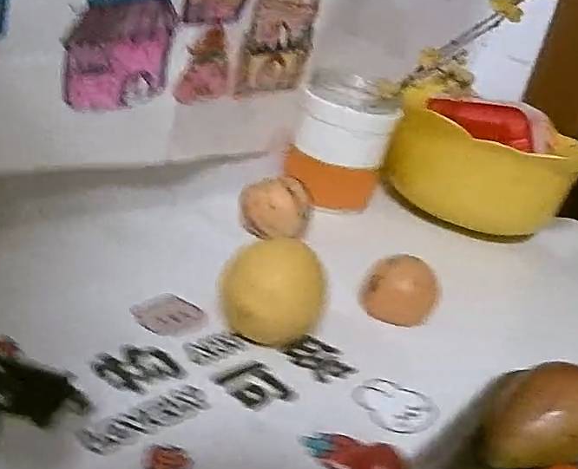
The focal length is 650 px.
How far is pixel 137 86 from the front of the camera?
425 mm

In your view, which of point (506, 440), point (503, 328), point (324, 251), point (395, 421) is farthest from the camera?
point (324, 251)

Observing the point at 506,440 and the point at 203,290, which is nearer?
the point at 506,440

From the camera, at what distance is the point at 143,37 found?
0.410m

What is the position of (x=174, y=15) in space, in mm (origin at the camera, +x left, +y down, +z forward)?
(81, -147, 413)

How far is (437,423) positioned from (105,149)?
277 mm

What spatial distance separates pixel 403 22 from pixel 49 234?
379mm

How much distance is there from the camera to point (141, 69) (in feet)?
1.381

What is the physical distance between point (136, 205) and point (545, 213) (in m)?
0.350

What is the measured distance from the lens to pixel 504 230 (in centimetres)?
55.6

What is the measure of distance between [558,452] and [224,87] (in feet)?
1.116

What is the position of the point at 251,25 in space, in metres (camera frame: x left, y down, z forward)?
(0.033, -0.156, 0.469)

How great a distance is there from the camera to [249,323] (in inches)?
13.04

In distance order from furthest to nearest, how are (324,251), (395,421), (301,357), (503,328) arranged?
(324,251), (503,328), (301,357), (395,421)

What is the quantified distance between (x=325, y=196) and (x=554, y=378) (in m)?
0.286

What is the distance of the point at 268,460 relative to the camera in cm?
26.8

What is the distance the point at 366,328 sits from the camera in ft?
1.274

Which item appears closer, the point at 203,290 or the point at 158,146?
the point at 203,290

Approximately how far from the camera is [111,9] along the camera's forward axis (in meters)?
0.385

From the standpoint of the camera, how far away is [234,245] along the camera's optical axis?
0.453m

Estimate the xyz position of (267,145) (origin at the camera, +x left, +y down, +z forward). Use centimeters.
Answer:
(1.9, -7.6, 55.1)

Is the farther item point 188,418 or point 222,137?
point 222,137

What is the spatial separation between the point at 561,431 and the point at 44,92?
35.1 cm
